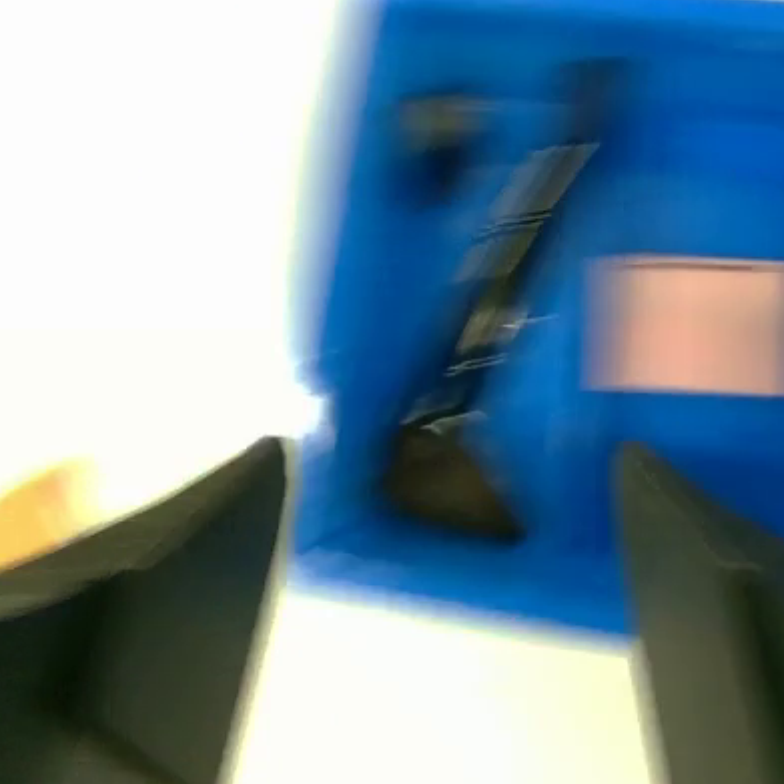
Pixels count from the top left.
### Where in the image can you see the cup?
No cup visible

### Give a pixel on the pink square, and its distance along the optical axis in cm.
[704, 327], 30.8 centimetres

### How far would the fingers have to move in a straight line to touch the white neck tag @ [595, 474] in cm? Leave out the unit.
No white neck tag in view

